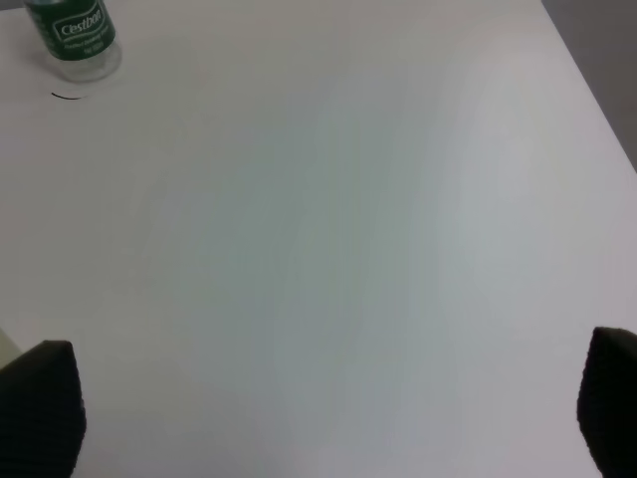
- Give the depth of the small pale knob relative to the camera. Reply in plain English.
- No small pale knob in view, so I can't say.
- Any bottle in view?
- yes
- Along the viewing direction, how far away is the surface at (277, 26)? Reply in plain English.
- That's 21.3 inches.
